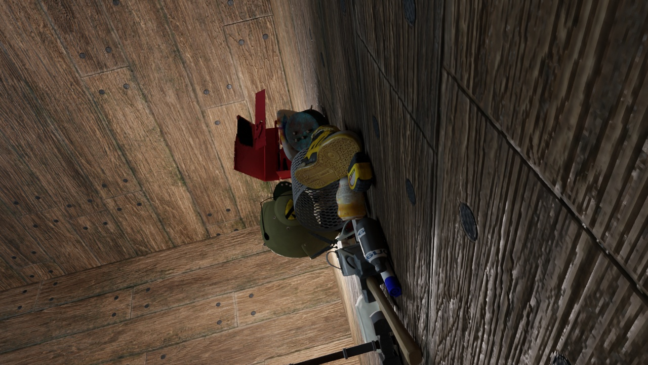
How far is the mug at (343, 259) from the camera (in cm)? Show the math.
Edge pixels: (327, 253), (361, 253)
True span across the view: about 8.5 cm
Span in pixels = 361 - 327 = 34 px
Focal length: about 460 px
Depth = focal length * true span / span in pixels = 460 * 8.5 / 34 = 115.0 cm
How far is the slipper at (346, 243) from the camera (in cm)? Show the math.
Edge pixels: (347, 221), (354, 284)
True span across the view: about 19.4 cm
Span in pixels = sqrt((354 - 347)^2 + (284 - 221)^2) = 63 px
Depth = focal length * true span / span in pixels = 460 * 19.4 / 63 = 141.7 cm
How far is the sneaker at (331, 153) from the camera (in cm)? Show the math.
Edge pixels: (345, 130), (315, 189)
True span across the view: about 14.0 cm
Span in pixels = sqrt((345 - 315)^2 + (189 - 130)^2) = 66 px
Depth = focal length * true span / span in pixels = 460 * 14.0 / 66 = 97.6 cm
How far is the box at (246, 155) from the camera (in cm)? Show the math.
Edge pixels: (222, 139), (290, 162)
True span across the view: about 24.0 cm
Span in pixels = sqrt((290 - 222)^2 + (162 - 139)^2) = 72 px
Depth = focal length * true span / span in pixels = 460 * 24.0 / 72 = 153.3 cm
